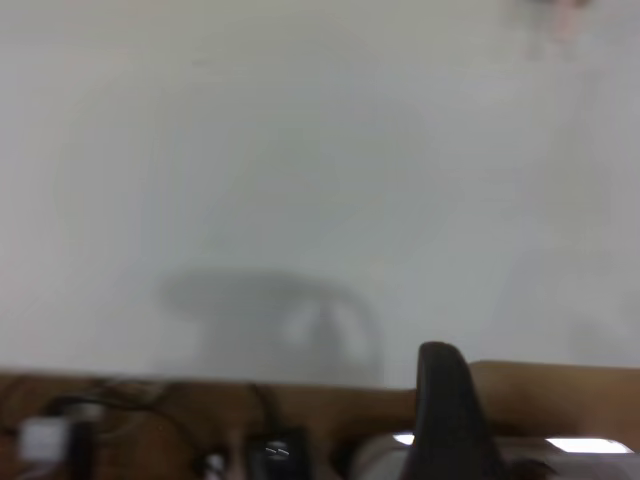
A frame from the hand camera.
Query: How far does the surface at (186, 382) lie from the point of view of this shot (cm)? Tell me briefly.
Result: 44.4 centimeters from the camera.
Query: Tell me the distance from the viewpoint to the surface at (548, 130). In cm, please. Tell me briefly.
Result: Roughly 47.2 centimeters from the viewpoint.
Query: Work out how far the surface at (186, 314) is from the camera's viewpoint. In cm, please. Tell me briefly.
Result: I'd estimate 44.7 centimeters.
Query: Along the viewing direction, how far away is the surface at (560, 75) (cm)? Tell me briefly.
Result: Somewhere near 47.5 centimeters.
